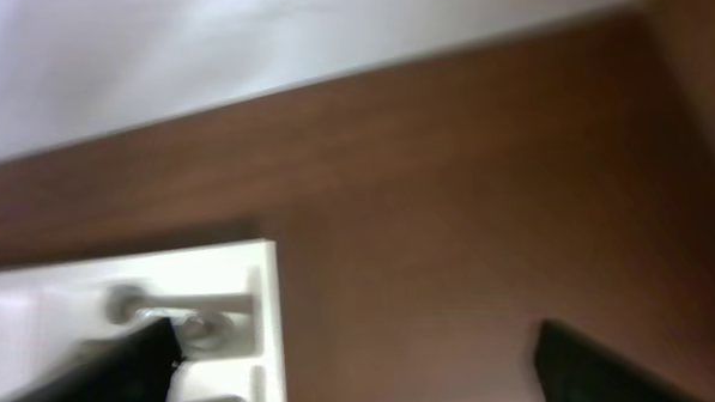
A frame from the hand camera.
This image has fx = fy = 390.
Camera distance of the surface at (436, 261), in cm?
about 44.6 centimetres
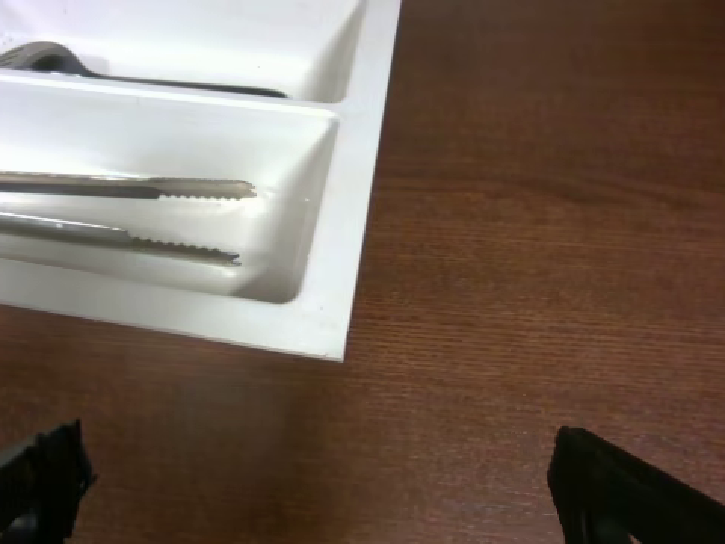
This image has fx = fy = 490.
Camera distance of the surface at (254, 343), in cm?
about 15.3 centimetres
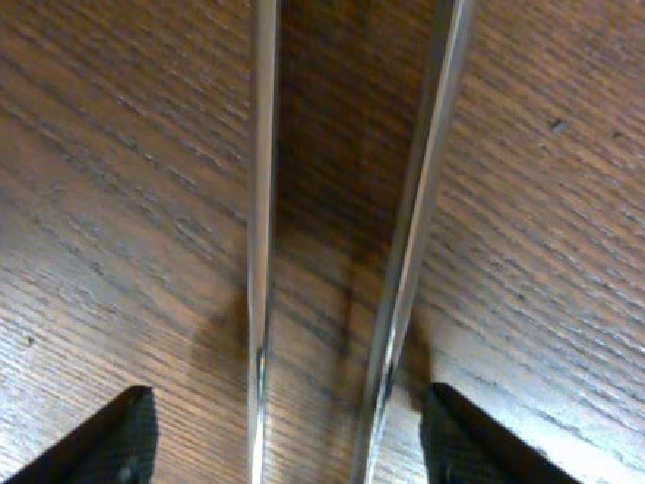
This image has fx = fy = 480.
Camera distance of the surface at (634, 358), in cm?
about 9.9 centimetres
